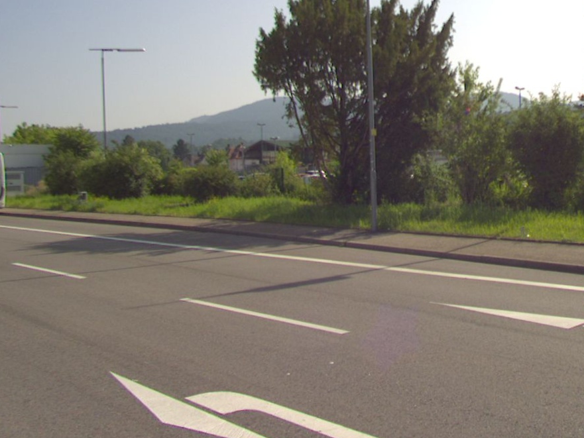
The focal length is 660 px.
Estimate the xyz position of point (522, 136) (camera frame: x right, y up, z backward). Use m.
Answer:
(6.03, 2.07, -16.55)

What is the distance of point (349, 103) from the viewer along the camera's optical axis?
19.0 metres

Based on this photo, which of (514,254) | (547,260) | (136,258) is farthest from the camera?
(136,258)

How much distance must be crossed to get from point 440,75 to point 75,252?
38.5ft

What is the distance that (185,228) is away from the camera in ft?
71.0

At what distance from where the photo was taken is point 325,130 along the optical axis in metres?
22.3

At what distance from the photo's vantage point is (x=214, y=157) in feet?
160

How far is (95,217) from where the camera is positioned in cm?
2888

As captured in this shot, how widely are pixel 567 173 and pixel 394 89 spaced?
5.88 meters

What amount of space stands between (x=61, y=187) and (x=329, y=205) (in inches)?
1123

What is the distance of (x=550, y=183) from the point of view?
1600 centimetres

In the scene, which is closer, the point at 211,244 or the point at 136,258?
the point at 136,258

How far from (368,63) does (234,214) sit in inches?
288

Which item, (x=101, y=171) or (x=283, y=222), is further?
(x=101, y=171)

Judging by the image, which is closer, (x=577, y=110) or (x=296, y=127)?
(x=577, y=110)

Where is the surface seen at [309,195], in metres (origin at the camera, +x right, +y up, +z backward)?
(0.78, 0.98, -28.14)

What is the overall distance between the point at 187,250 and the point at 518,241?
292 inches

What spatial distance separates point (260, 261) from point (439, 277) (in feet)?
13.7

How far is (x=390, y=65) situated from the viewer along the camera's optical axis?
17.9m

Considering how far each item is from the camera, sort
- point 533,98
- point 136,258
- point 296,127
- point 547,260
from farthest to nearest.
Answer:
point 296,127, point 533,98, point 136,258, point 547,260

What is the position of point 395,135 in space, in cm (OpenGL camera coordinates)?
(322, 252, -2027)

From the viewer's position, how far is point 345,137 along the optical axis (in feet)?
68.4

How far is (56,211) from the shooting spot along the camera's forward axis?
3391 centimetres
